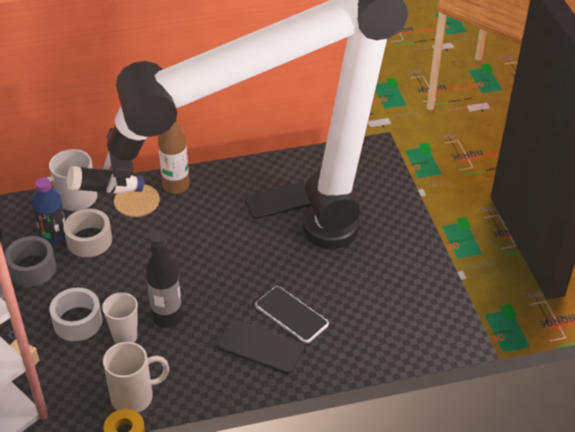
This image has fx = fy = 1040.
Distance between the mug at [133, 385] and the coaster at [137, 202] please
Round it.
Answer:
0.6 meters
Distance between the spot at pixel [231, 83] and the spot at pixel [425, 293] please
Round it.
Answer:
0.6 meters
Distance between the spot at pixel [39, 290] and the spot at pixel [339, 31] please
Round it.
Answer:
0.8 meters
Distance between the spot at pixel [192, 309] and the spot at pixel [90, 327] please
Round it.
Answer:
0.2 meters
